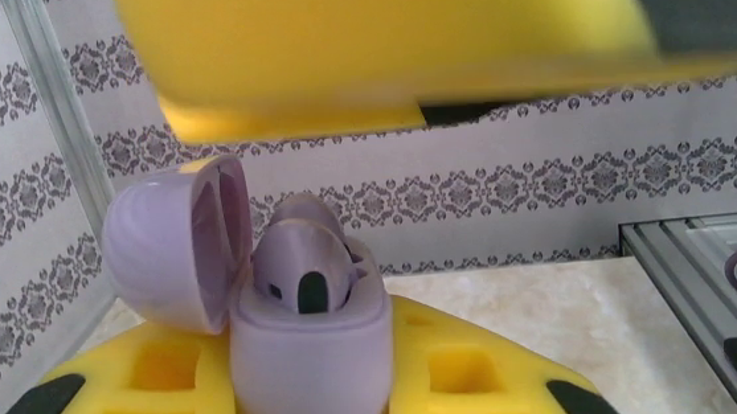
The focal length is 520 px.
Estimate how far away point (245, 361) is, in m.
0.058
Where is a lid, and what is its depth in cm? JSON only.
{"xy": [176, 240], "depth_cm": 6.1}
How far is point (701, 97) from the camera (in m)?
0.593
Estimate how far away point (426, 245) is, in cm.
73.2
